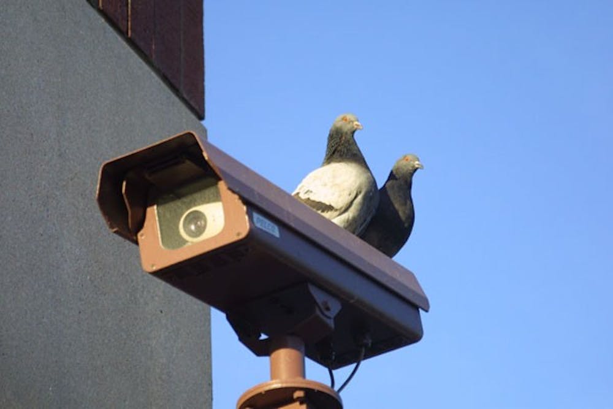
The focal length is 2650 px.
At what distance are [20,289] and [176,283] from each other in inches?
88.4

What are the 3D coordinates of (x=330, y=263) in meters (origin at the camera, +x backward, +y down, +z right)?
(-6.65, 0.15, 0.06)

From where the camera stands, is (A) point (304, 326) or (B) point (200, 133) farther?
(B) point (200, 133)

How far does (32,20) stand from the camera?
386 inches

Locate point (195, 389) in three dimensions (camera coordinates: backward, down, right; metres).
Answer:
(-10.39, 0.73, -0.44)

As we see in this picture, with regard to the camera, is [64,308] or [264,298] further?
[64,308]

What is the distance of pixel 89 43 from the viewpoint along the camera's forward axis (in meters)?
10.6

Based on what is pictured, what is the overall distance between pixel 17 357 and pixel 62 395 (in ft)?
1.36

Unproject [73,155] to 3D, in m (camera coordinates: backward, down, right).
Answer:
(-9.74, -0.18, -0.86)

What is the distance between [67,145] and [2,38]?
0.55 metres

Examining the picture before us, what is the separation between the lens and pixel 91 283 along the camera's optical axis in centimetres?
945

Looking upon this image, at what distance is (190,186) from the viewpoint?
646 centimetres

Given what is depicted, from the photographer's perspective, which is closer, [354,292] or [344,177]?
[354,292]

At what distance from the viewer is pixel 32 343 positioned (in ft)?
27.7

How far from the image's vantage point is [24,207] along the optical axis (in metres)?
8.91

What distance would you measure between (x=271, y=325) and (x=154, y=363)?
345 cm

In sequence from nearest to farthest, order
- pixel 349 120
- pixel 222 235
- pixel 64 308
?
pixel 222 235 → pixel 64 308 → pixel 349 120

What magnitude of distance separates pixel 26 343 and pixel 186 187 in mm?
2061

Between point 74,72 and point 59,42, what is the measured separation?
147 mm

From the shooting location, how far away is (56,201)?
30.6 feet

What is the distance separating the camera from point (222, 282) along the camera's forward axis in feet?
20.9

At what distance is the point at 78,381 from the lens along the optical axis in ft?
29.1

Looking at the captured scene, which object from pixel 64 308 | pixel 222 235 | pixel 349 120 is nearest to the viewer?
pixel 222 235
